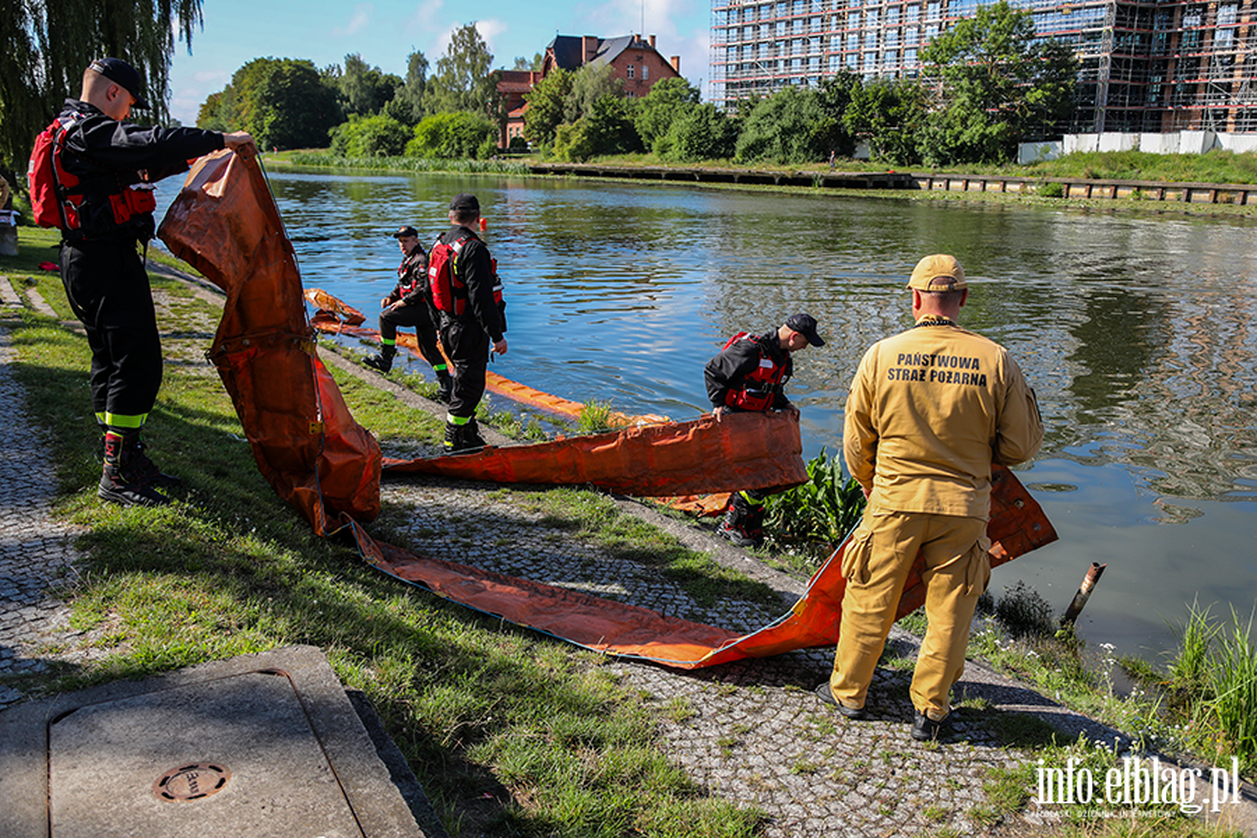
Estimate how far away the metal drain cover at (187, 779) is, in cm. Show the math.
Opposite edges: (152, 790), (231, 773)
Actual span ≈ 23.7 cm
Span in the image = √((231 − 152)² + (790 − 773)²) = 81 px
Focal length ≈ 870 px
Depth = focal length × actual span / span in the image = 870 × 23.7 / 81 = 254.6 cm
